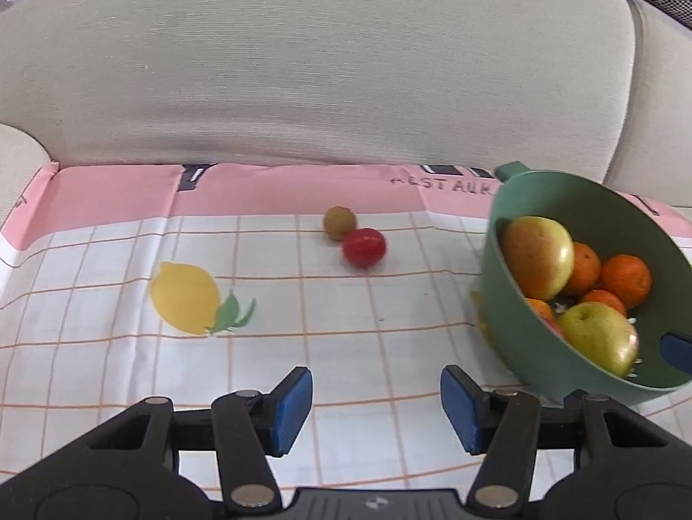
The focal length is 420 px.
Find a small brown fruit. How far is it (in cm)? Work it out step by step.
Pixel: (340, 223)
Edge pixels: (325, 233), (351, 211)
Span in the image = sqrt((351 - 325)^2 + (233 - 211)^2) = 34 px
Physical span ≈ 2.6 cm
Depth = focal length * physical span / span in the image = 420 * 2.6 / 34 = 32.1 cm
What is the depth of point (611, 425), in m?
0.08
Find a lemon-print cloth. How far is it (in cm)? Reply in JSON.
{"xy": [95, 350], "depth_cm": 22.5}
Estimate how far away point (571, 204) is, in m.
0.32
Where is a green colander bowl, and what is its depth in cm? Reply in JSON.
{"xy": [517, 350], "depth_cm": 23.6}
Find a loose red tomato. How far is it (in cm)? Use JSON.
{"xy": [364, 248], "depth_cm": 29.5}
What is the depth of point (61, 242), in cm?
28.4
